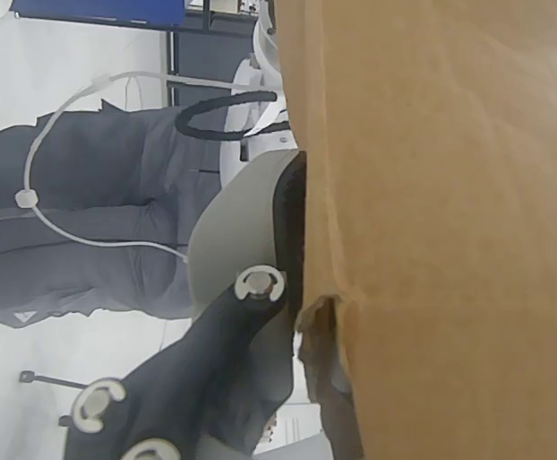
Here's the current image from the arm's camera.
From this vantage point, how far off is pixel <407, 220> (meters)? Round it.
Roughly 0.07 meters.
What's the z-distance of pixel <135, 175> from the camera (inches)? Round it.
Somewhere near 34 inches.
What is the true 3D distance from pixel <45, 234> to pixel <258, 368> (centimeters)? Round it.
That's roughly 76 centimeters.
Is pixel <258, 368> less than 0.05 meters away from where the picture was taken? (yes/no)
no
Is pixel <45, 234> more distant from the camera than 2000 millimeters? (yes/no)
no
